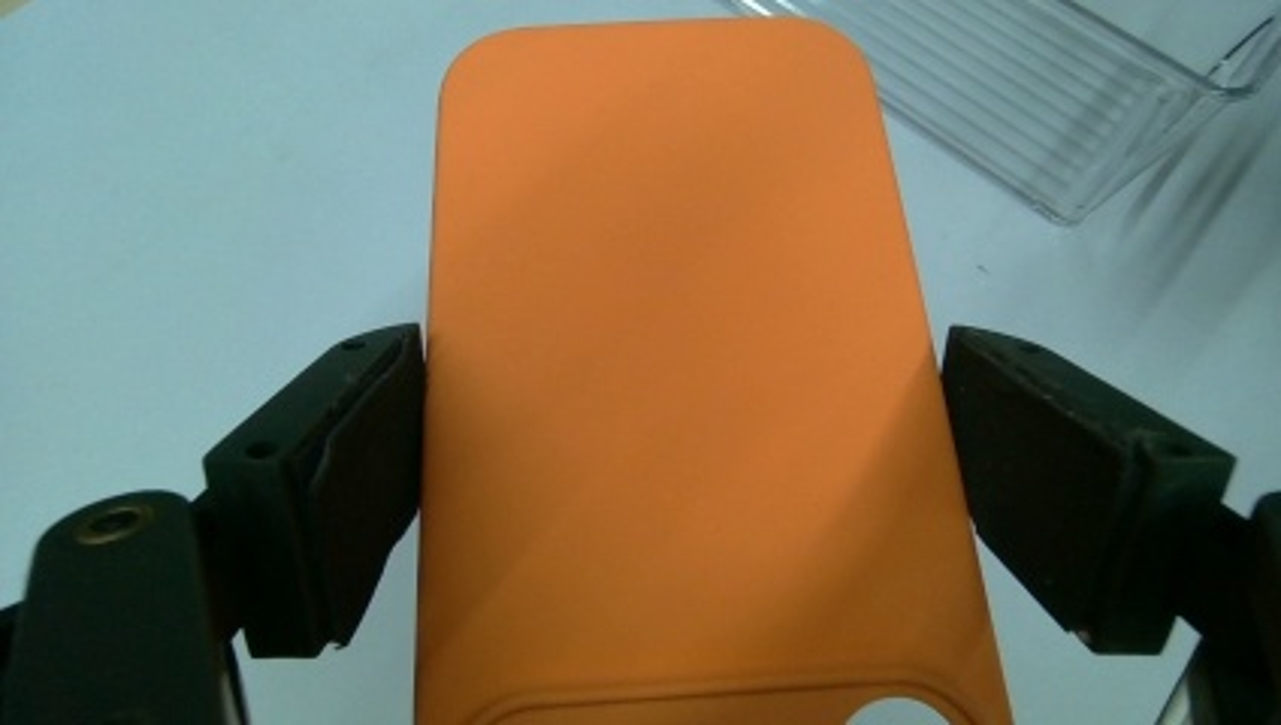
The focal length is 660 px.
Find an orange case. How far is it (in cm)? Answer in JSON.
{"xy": [699, 566], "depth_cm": 8.2}
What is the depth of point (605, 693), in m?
0.077
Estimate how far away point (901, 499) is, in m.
0.085
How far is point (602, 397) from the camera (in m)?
0.086
